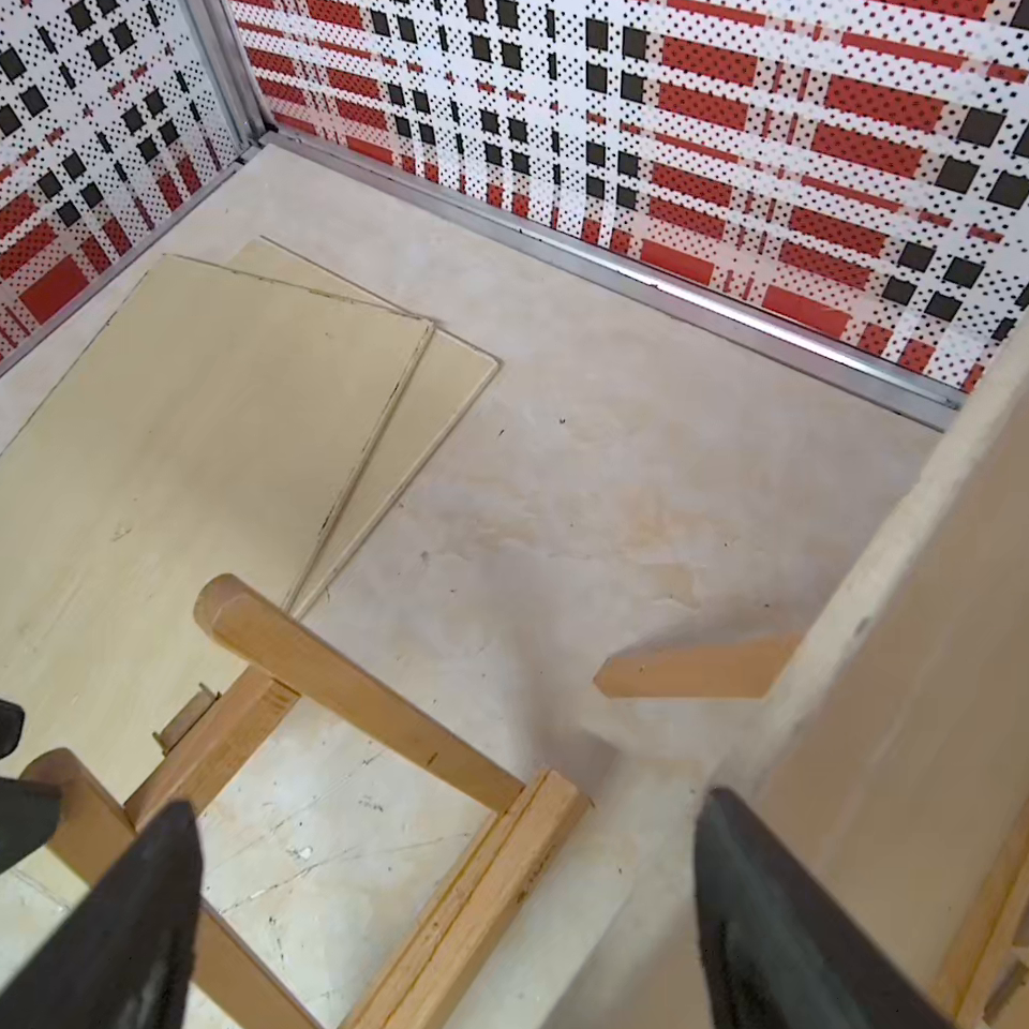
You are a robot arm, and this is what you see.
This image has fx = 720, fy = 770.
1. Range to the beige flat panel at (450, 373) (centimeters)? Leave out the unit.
59.6
